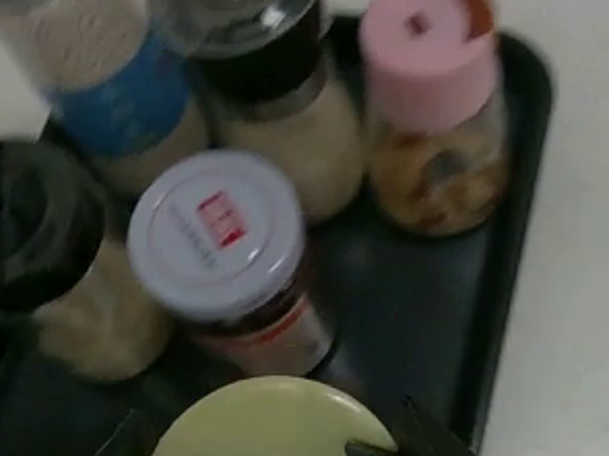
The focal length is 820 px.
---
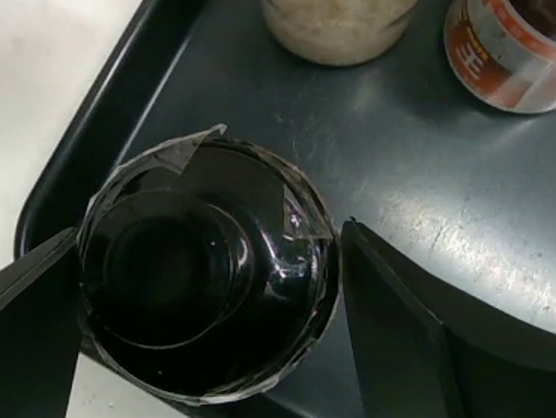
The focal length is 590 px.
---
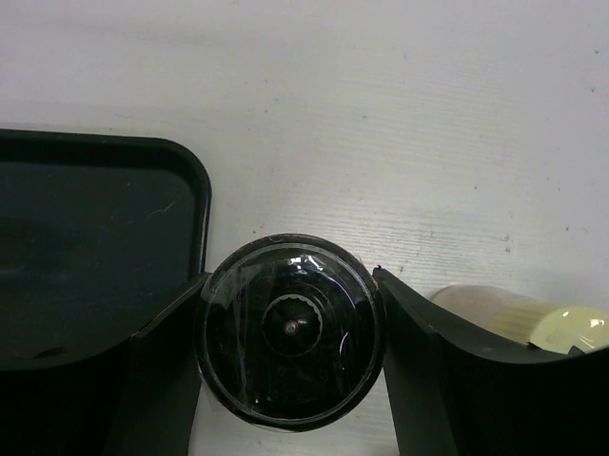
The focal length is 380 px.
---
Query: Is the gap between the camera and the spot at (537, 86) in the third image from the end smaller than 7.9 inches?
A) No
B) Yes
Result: A)
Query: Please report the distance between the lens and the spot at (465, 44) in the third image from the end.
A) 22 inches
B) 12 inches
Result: B)
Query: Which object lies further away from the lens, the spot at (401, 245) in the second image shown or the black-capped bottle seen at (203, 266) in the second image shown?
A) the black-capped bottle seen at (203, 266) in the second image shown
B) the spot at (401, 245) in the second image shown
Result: B)
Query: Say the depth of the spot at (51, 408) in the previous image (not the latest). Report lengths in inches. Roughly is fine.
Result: 5 inches
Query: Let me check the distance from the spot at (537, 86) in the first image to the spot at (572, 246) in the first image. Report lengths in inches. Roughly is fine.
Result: 3 inches
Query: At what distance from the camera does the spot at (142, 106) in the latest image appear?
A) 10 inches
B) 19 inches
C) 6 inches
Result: A)
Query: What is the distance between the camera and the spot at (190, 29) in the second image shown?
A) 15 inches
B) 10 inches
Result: B)
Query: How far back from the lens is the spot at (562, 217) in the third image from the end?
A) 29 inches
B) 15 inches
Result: B)
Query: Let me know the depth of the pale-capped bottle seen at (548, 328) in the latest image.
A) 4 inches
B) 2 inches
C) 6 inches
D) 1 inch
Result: C)
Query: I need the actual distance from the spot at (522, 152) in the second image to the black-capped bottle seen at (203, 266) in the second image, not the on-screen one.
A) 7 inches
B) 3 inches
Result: A)
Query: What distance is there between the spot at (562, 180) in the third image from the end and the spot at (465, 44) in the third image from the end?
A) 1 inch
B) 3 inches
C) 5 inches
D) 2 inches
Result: C)
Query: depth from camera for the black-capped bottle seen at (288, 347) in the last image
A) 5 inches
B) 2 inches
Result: A)
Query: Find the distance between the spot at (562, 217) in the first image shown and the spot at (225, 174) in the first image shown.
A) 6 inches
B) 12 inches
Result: A)
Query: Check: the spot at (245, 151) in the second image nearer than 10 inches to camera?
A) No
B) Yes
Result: B)
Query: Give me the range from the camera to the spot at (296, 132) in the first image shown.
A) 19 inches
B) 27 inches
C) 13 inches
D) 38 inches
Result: C)
